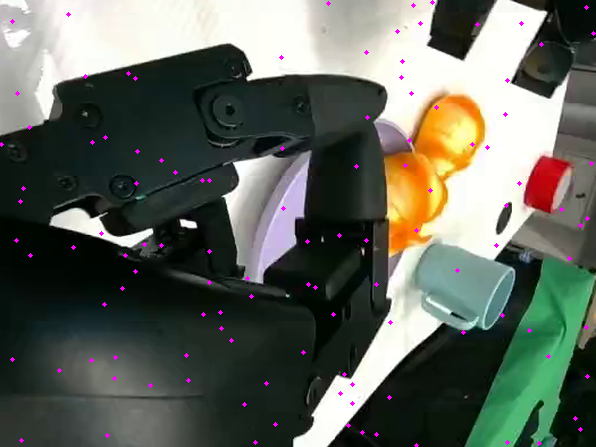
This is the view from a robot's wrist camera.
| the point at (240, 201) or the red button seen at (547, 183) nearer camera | The point at (240, 201) |
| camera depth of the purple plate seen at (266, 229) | 28.2 cm |
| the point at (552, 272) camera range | 109.5 cm |
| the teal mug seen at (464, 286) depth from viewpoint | 48.3 cm |
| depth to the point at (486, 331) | 100.0 cm |
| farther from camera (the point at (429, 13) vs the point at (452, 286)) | The point at (452, 286) |
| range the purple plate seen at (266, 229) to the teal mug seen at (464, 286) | 29.3 cm |
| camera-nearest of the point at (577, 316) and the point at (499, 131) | The point at (499, 131) |
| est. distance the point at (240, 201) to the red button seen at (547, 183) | 61.7 cm |
